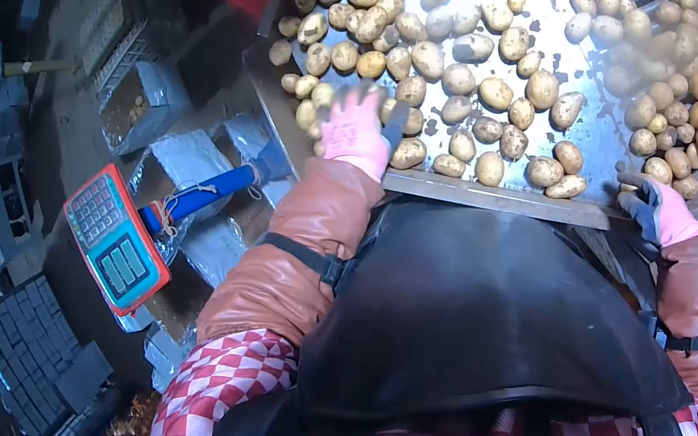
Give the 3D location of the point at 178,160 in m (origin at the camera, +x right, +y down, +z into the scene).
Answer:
(-0.562, -0.159, 1.011)

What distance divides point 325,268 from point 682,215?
445 millimetres

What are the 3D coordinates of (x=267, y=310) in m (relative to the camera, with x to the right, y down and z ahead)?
(-0.085, 0.091, 0.334)

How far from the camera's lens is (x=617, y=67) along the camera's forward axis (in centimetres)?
37.7

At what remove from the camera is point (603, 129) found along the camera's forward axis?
431 millimetres

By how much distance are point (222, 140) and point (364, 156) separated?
1124 millimetres

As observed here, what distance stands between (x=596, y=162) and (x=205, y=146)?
1185 millimetres

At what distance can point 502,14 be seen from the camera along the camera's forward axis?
39.6 cm

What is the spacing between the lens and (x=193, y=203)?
792mm

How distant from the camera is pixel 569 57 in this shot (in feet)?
1.346

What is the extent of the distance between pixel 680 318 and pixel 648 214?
144mm

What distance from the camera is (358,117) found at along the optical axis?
0.450 meters

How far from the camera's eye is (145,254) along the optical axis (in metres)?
0.590

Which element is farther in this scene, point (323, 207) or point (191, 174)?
point (191, 174)

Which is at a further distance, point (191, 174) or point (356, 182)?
point (191, 174)

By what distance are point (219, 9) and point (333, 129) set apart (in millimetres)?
1595

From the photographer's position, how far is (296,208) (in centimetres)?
40.7

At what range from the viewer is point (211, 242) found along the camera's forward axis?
1219 millimetres

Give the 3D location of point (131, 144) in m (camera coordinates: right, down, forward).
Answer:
(-1.250, -0.340, 1.628)

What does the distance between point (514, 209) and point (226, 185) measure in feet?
2.484
